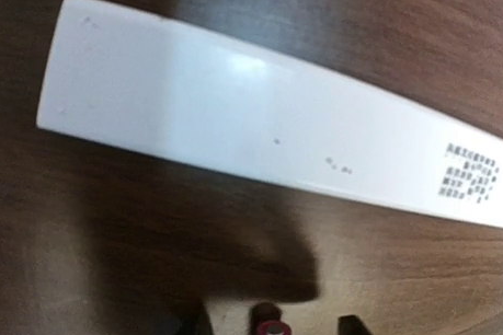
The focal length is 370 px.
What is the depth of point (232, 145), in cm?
8.3
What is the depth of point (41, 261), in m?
0.079
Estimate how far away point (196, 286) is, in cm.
9.1
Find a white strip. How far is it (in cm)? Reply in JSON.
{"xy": [140, 81], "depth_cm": 7.4}
